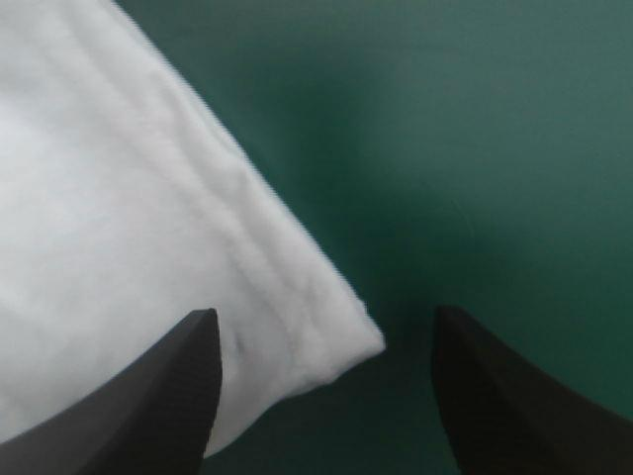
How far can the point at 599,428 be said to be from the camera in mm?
69

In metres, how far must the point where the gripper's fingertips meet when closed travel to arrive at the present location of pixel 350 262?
0.02

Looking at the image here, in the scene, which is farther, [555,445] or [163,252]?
[163,252]

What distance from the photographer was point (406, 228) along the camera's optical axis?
125 millimetres

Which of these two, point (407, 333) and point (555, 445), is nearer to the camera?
point (555, 445)

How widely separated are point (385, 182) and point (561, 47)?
51 mm

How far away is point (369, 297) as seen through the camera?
0.13m

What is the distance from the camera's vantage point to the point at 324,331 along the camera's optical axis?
12.6 cm

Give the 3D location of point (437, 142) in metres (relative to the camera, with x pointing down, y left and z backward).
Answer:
(-0.018, -0.030, -0.119)

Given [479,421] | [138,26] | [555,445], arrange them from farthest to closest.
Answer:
[138,26]
[479,421]
[555,445]

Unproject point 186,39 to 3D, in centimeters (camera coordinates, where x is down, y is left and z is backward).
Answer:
(-4.0, 3.0, -11.3)

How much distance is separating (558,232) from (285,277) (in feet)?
0.23

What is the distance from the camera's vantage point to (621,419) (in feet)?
0.24

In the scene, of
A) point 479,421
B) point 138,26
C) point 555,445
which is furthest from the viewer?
point 138,26

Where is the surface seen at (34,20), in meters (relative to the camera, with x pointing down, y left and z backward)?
(-0.043, 0.063, -0.110)

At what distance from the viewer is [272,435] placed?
0.14 m

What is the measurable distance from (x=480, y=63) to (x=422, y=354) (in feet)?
0.25

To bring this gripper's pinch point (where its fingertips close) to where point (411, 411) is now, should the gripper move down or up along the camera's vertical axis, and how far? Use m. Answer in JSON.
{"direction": "down", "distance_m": 0.023}

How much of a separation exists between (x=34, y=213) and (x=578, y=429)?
0.12 metres

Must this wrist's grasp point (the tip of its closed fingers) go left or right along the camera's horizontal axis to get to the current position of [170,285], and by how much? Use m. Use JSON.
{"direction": "left", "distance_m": 0.038}

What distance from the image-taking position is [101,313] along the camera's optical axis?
125 millimetres

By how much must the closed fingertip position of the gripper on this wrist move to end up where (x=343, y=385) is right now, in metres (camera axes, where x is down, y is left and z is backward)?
(0.015, -0.007, -0.014)

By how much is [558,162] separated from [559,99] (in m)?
0.01

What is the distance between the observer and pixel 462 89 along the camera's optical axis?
11.6 cm

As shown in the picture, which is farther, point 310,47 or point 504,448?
point 310,47

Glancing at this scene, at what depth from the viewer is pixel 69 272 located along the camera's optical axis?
0.401 ft
